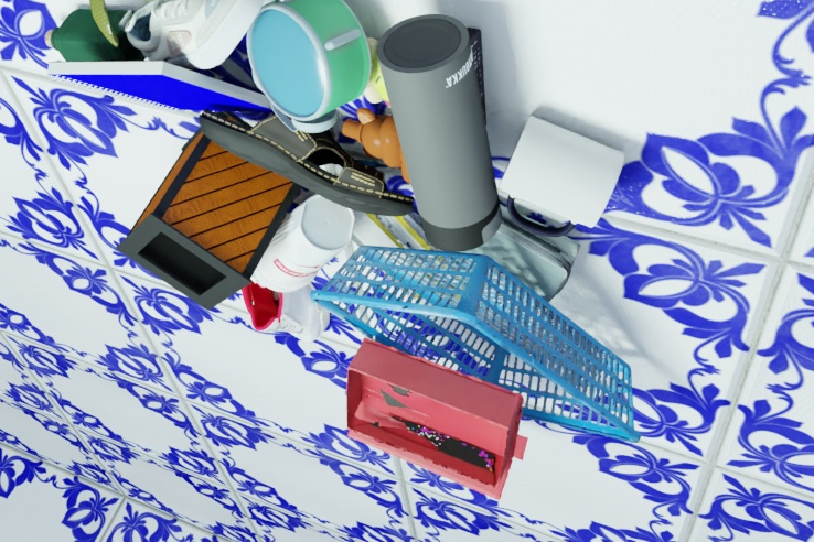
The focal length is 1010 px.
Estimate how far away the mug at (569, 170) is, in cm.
99.0
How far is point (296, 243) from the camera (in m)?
1.23
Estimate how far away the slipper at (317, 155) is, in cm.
114.1
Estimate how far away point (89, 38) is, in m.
1.15
